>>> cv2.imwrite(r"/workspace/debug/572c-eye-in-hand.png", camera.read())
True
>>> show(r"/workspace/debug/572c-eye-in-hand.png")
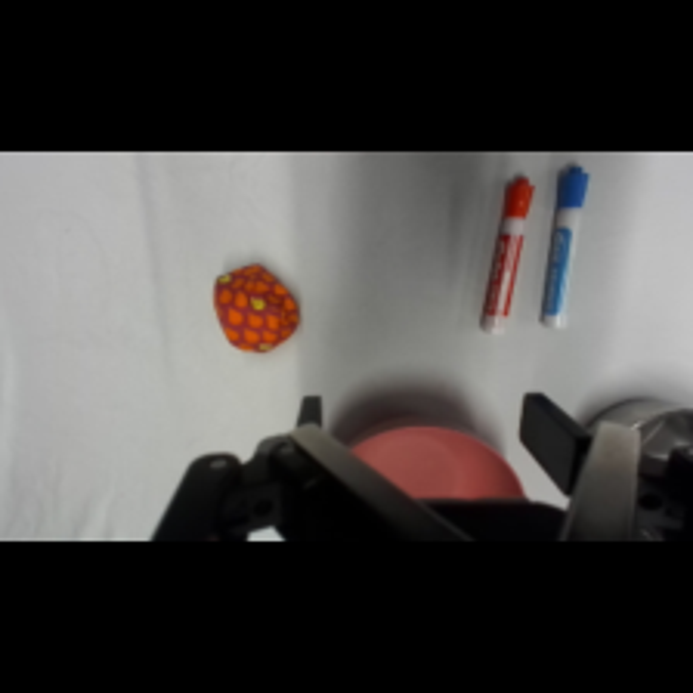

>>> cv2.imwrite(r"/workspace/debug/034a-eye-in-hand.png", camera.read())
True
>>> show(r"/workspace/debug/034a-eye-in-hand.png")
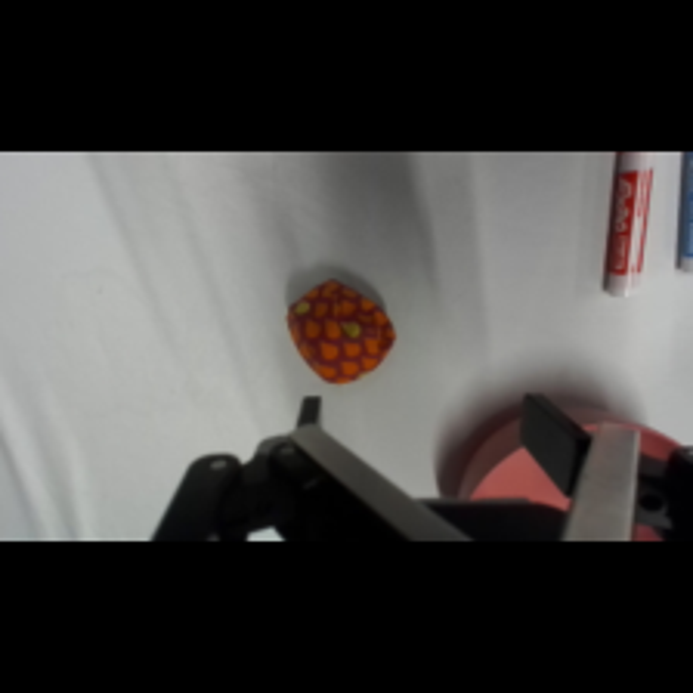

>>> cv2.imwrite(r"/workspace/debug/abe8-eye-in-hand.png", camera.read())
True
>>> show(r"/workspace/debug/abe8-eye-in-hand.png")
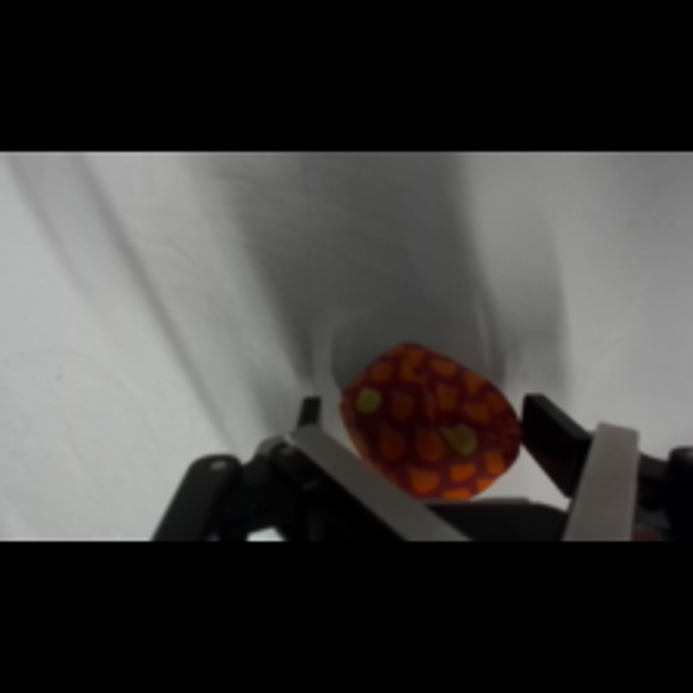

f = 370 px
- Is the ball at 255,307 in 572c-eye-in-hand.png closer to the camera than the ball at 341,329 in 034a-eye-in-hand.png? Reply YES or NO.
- NO.
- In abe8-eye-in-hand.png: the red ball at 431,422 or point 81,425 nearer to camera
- The red ball at 431,422.
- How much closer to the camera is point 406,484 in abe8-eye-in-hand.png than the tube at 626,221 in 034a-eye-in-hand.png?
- 10.9 cm.
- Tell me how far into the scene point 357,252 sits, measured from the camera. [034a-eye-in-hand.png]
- 26.5 cm.
